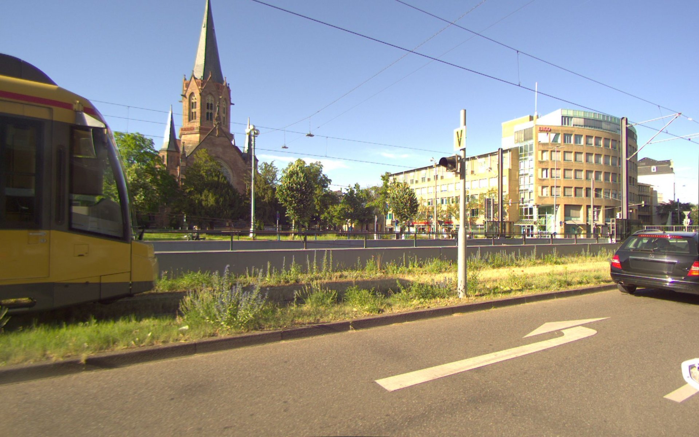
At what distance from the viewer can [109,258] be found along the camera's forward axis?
5.16 m

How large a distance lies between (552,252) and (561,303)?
8739mm

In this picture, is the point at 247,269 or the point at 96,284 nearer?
the point at 96,284

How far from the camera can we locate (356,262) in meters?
10.4

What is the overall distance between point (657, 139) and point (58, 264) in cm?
2436

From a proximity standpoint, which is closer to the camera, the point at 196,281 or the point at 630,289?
the point at 196,281

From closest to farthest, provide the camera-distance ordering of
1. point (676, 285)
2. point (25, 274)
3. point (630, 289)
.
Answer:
point (25, 274), point (676, 285), point (630, 289)

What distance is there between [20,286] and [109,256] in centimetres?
121

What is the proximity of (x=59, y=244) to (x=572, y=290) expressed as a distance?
30.7ft

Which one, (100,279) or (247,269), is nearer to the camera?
(100,279)

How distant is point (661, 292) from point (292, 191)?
30.2 metres

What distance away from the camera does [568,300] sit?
713 centimetres

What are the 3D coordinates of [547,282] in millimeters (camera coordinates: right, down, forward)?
(4459, 1341, 8179)

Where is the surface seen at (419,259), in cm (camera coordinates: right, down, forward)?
(226, 122, 1200)

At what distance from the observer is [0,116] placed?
421 centimetres

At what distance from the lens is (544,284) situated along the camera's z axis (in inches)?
321

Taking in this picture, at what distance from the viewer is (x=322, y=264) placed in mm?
9192

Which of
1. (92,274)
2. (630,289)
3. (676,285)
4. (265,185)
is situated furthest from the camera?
(265,185)

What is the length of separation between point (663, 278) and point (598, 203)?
83.8m

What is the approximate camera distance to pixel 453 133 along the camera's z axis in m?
7.23

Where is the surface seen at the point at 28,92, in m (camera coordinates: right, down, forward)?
(-4.02, -1.53, 4.45)

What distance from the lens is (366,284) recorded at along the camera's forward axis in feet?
25.6

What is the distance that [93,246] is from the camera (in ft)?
16.1
